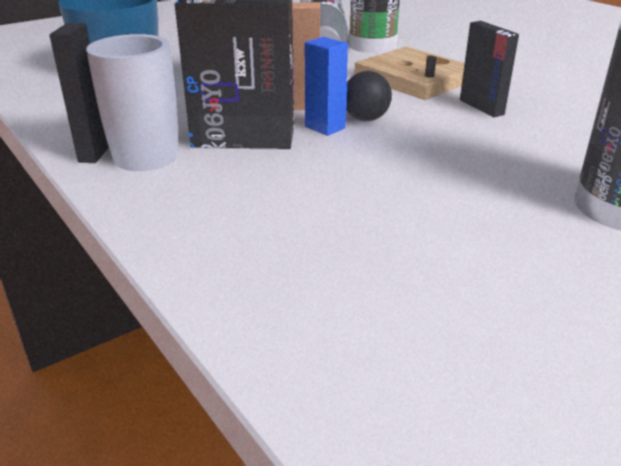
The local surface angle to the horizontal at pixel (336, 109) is 90 deg.
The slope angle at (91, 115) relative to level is 89 deg.
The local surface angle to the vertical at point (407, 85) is 0 deg.
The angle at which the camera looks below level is 33 deg.
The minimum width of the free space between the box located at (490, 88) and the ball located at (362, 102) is 0.07 m.
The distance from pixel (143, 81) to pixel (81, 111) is 0.06 m.
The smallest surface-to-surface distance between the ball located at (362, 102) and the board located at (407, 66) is 0.05 m.
